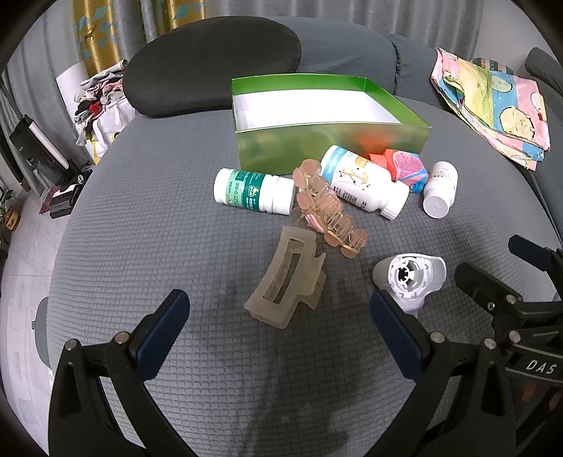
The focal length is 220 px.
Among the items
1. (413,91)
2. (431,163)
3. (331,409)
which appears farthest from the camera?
(413,91)

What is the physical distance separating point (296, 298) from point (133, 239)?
178 millimetres

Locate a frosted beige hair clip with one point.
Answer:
[285, 281]

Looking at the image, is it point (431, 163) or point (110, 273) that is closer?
point (110, 273)

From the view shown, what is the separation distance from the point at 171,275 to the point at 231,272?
55 millimetres

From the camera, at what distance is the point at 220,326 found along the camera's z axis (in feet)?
0.49

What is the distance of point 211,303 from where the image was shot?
0.16 metres

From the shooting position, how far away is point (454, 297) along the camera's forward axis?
15.9 centimetres

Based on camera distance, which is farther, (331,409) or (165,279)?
(165,279)

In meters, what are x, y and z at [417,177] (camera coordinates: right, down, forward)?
(0.157, -0.063, 0.210)

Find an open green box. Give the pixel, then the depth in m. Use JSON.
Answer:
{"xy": [287, 143], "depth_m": 0.202}

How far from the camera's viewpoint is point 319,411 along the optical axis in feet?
0.37

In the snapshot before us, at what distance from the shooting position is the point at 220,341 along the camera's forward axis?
5.62 inches

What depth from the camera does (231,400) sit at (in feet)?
0.38

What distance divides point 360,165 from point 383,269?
0.10 metres

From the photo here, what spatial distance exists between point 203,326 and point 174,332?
71 millimetres

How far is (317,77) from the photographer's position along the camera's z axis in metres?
0.30

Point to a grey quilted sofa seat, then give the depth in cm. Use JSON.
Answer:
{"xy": [147, 224], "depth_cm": 20.1}

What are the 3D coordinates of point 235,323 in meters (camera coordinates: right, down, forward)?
(-0.035, 0.070, 0.151)

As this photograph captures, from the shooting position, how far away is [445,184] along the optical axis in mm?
191
